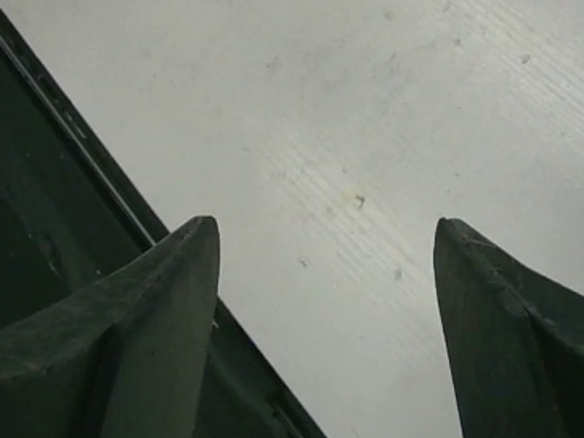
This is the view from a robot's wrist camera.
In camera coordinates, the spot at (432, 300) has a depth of 34 centimetres.
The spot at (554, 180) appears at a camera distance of 31 centimetres.
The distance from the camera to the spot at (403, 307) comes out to 34 centimetres.
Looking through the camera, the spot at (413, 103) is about 34 centimetres away.
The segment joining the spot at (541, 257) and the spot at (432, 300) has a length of 6 centimetres.
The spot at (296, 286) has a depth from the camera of 37 centimetres.
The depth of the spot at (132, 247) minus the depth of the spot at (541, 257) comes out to 12 centimetres.
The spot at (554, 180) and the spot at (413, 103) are 9 centimetres apart.
